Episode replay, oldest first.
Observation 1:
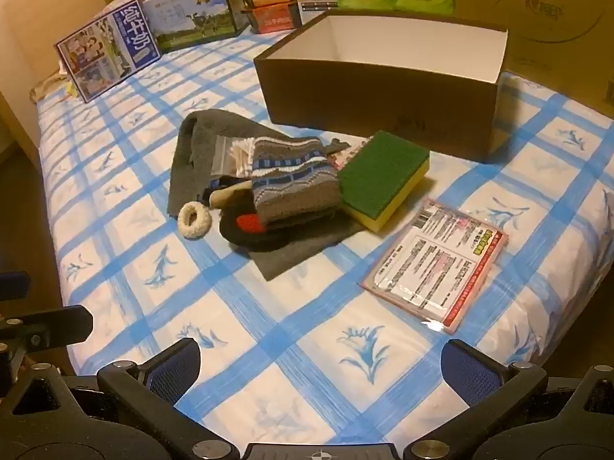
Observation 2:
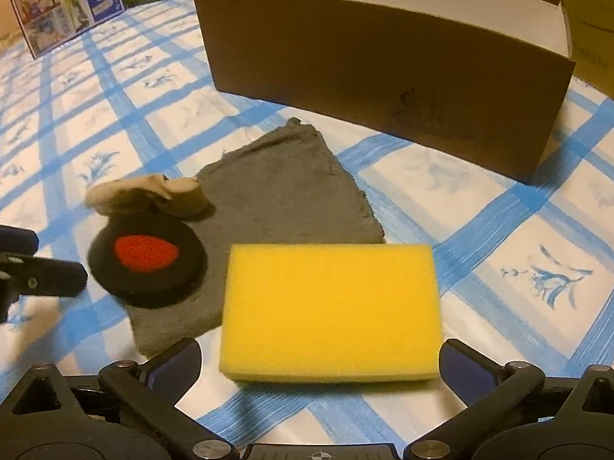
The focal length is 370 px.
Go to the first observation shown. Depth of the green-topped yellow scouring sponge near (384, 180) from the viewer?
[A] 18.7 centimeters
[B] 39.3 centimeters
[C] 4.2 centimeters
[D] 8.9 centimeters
B
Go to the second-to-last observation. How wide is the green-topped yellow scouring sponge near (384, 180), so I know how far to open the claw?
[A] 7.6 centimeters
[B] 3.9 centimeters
A
